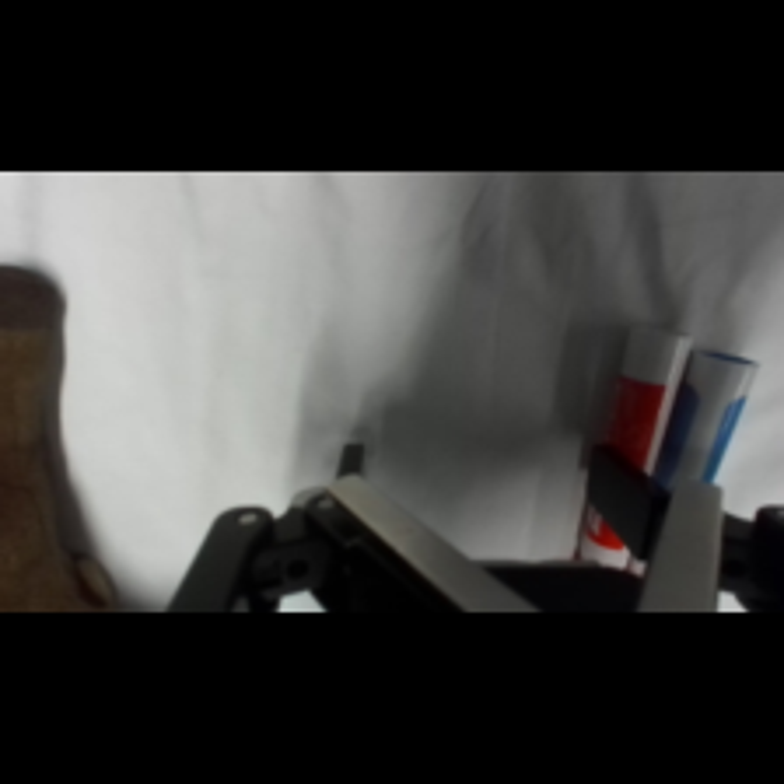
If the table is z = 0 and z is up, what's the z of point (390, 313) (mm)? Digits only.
0
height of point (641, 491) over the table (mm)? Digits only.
47
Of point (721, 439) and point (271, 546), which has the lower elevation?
point (721, 439)
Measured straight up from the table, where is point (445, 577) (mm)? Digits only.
89
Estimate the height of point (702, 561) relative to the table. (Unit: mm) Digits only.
83
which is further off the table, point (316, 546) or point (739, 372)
point (316, 546)
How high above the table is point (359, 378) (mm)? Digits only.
0
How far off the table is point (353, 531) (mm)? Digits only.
70
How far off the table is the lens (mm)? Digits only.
155
